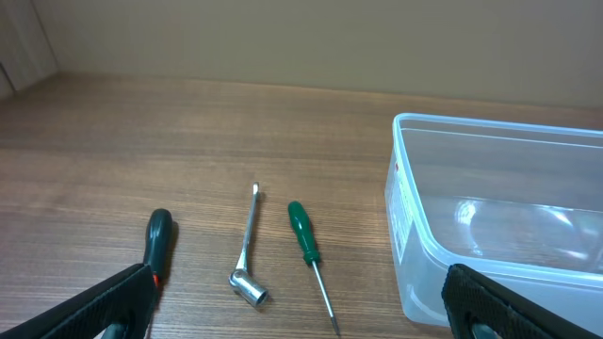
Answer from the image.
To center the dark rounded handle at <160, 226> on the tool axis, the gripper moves 130 millimetres to the left and 98 millimetres down.
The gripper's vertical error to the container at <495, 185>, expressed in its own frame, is 89 millimetres down.
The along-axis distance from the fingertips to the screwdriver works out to 188 millimetres.
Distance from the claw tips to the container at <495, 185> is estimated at 319 millimetres.
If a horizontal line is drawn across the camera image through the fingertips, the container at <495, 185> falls above it.
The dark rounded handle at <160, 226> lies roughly 228 millimetres from the fingertips.
